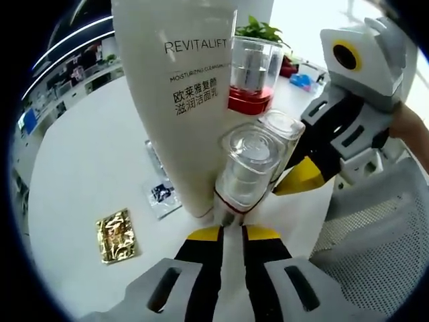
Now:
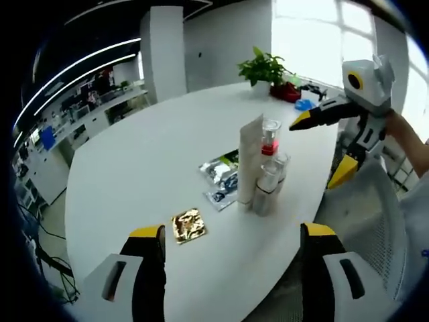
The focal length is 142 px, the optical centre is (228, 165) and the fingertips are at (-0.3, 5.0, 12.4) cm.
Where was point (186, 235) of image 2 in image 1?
[112, 253]
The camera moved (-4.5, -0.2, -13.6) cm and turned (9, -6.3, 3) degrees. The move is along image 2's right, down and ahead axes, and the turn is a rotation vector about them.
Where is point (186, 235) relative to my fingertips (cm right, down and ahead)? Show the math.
Same point in image 1: (112, 253)
Lens distortion: too large to triangulate
Depth: about 23.8 cm
Right of the camera: about -8.0 cm
Down from the camera: about 13.4 cm
Offset = (right, down, depth) - fingertips = (-8.0, 13.4, 23.8) - (-0.3, 5.0, 12.4) = (-7.7, 8.4, 11.4) cm
If I closed now, would that point be between the fingertips? no
